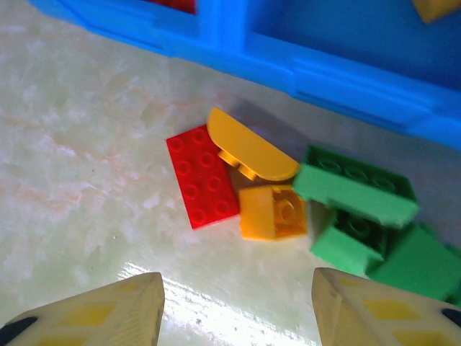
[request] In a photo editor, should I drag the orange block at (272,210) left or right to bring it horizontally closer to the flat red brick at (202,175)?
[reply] left
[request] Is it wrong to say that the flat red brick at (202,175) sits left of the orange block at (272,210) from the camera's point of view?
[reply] no
